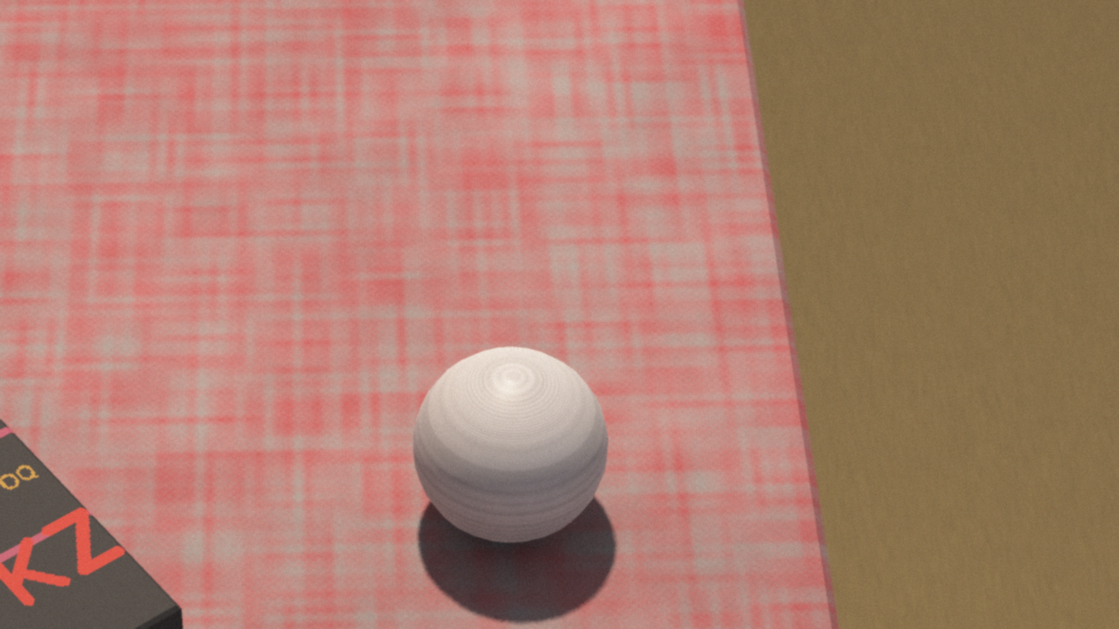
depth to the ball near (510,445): 0.723 m
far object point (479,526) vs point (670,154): point (670,154)
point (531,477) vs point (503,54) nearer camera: point (531,477)
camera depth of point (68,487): 0.760 m
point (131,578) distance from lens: 0.635 m
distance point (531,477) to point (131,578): 0.117 m
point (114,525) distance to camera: 0.753 m
